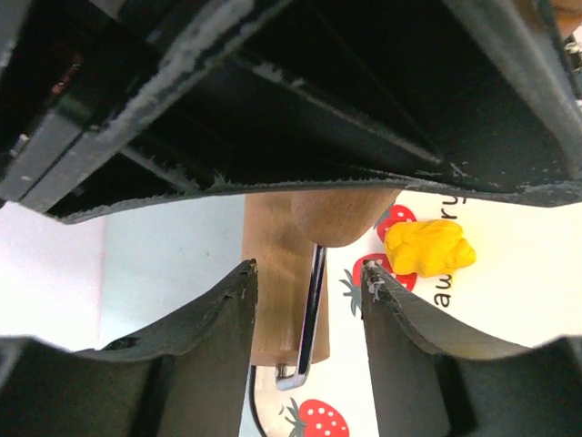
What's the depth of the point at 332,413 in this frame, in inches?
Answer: That's 12.4 inches.
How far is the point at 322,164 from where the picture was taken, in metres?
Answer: 0.081 metres.
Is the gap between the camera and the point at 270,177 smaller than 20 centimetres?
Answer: Yes.
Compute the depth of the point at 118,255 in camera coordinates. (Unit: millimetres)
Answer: I'd estimate 565 millimetres.
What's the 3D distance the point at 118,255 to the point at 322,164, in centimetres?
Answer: My estimate is 54.7 centimetres.
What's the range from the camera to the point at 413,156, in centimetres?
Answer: That's 7.6 centimetres.
